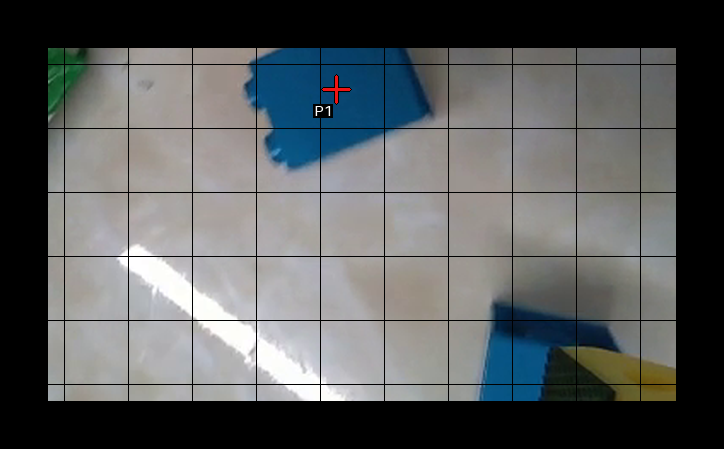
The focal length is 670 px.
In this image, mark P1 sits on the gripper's right.
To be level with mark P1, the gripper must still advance 92mm.
